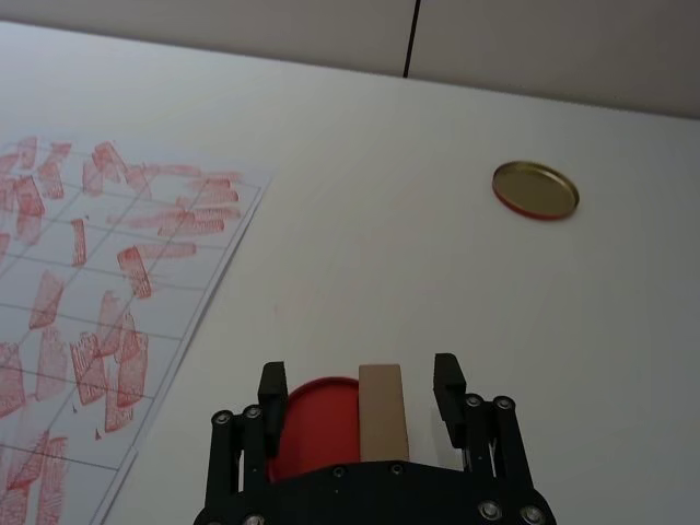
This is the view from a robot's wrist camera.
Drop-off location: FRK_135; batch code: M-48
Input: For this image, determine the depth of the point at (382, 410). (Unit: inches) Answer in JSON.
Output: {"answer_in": 7.5}
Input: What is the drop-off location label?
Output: FRK_135
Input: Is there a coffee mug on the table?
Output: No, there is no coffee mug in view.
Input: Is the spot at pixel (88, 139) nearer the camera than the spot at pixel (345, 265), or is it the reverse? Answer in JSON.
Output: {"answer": "spot at pixel (345, 265)"}
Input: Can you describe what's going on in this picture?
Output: A black two-fingered gripper reaches over a white surface, with a round red object and a tan block between its fingers. To the left lies a sheet of paper with grid lines and many reddish stamped marks. Farther back on the right is a round lid with a gold-coloured inside and a red rim.
